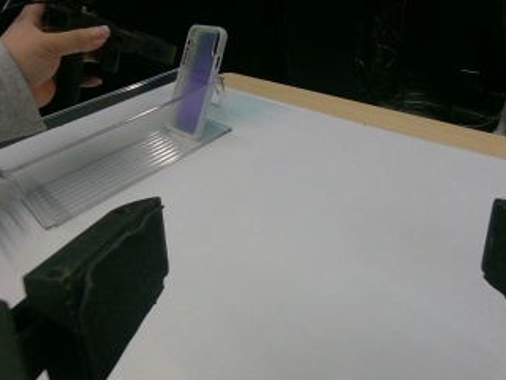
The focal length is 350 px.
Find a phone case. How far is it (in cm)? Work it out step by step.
Pixel: (206, 35)
Endpoints: (183, 133), (209, 25)
Apparent size = sqrt((209 - 183)**2 + (133 - 25)**2) = 111 px
Physical size ~ 14.4 cm
Depth = focal length * physical size / apparent size = 350 * 14.4 / 111 = 45.4 cm
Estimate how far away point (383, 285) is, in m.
0.26
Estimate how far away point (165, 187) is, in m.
0.38
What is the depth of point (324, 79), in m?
1.66
